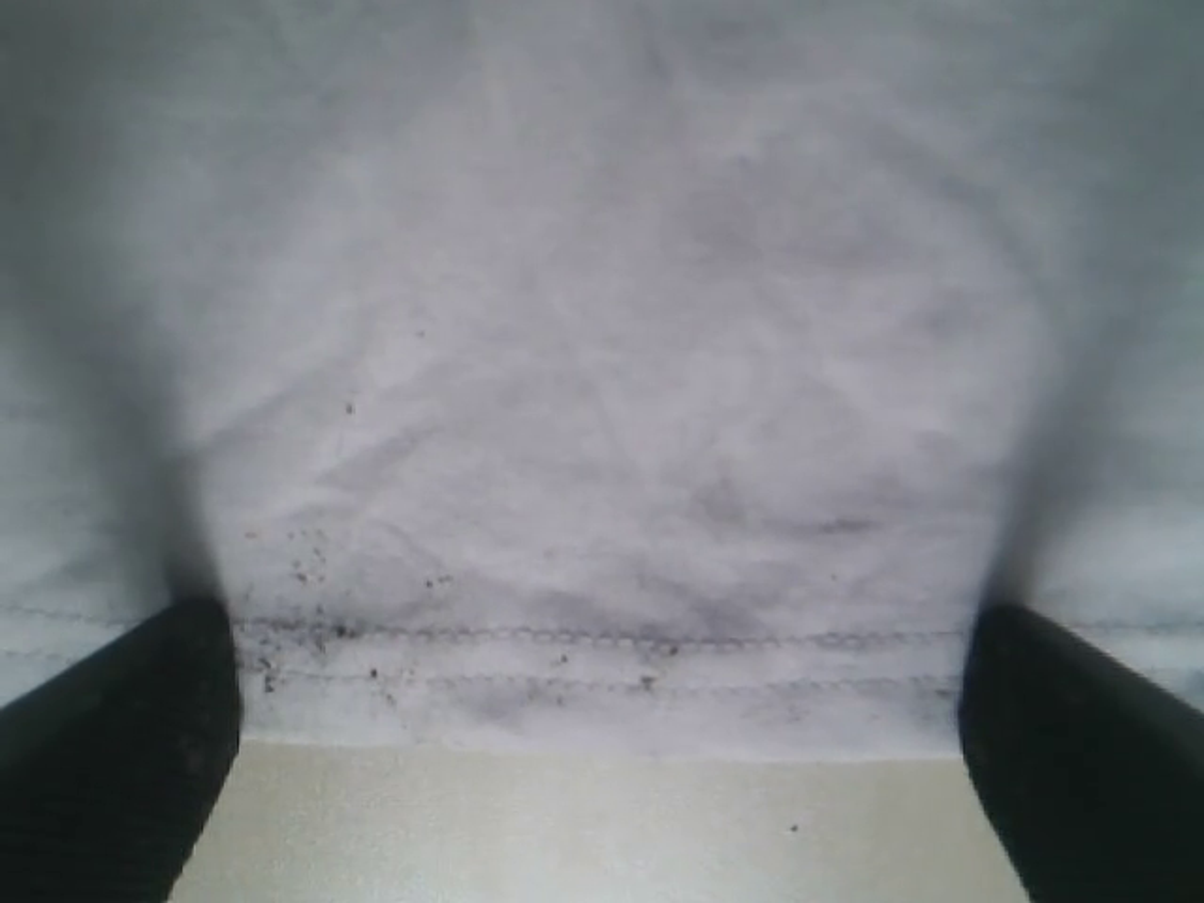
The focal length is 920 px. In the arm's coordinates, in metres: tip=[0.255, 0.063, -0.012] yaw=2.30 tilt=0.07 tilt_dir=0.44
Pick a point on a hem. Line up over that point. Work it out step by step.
Hem: pixel (621, 649)
Where the gripper would land: (612, 674)
Gap right in the image ≈ 0.000 m
Gap up in the image ≈ 0.005 m
Image right, in the arm's axes = (cos(yaw), sin(yaw)) = (cos(2.30), sin(2.30)) = (-0.666, 0.746)
Image up, in the arm's axes = (-sin(yaw), cos(yaw)) = (-0.746, -0.666)
Move = gap right × image right + gap up × image up = 0.000 × (-0.666, 0.746) + 0.005 × (-0.746, -0.666) = (-0.004, -0.003) m
Target = tip + move = (0.255, 0.063) + (-0.004, -0.003) = (0.251, 0.060) m
Length of the move = √((-0.004)² + (-0.003)²) = 0.005 m
Lined up to begin with (within 0.02 m)? 0.005 < 0.02, so yes
